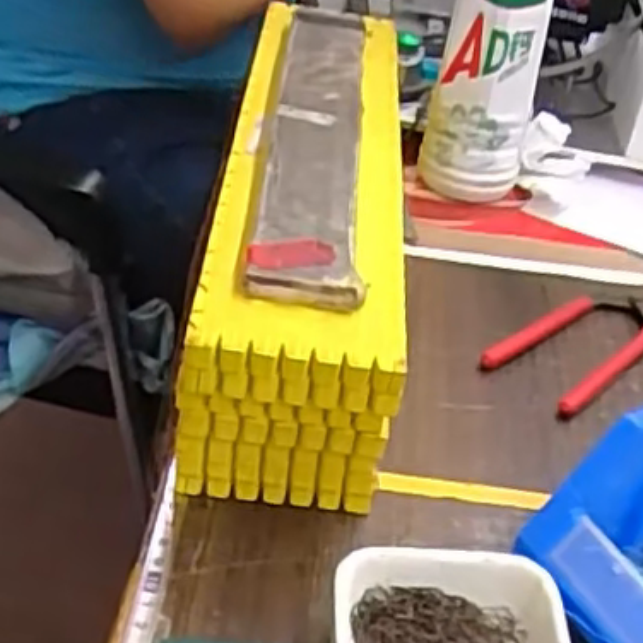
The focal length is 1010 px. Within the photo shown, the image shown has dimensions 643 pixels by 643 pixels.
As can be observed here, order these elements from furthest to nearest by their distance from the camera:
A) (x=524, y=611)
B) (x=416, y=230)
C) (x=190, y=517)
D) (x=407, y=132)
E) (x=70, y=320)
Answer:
1. (x=70, y=320)
2. (x=407, y=132)
3. (x=416, y=230)
4. (x=190, y=517)
5. (x=524, y=611)

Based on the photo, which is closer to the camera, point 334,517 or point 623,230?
point 334,517

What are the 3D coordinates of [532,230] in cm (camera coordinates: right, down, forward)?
(13.5, -5.8, 63.7)

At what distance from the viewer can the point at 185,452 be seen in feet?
1.333

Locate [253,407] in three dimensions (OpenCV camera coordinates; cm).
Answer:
(-2.5, 3.3, 38.8)

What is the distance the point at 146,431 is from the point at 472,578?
1.593ft

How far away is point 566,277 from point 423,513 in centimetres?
22.4

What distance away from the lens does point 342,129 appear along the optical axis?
1.600 ft

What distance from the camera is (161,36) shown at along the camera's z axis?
32.36 inches

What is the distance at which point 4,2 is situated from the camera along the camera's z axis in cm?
83.9

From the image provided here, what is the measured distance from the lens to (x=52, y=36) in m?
0.834

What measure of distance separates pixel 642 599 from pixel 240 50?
600 millimetres

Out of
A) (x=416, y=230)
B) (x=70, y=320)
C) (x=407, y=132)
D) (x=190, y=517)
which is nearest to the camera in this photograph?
(x=190, y=517)

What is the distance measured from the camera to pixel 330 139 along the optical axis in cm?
48.0

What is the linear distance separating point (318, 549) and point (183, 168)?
495mm

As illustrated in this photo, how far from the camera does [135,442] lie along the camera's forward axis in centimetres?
82.4

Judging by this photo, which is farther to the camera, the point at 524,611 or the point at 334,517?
the point at 334,517

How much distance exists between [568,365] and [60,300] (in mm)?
422

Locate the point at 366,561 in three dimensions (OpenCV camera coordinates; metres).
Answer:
(0.016, 0.087, 0.364)

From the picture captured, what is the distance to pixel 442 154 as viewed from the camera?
25.09 inches

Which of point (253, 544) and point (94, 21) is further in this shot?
point (94, 21)

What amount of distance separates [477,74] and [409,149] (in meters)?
0.111

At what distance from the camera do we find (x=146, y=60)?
0.844 m
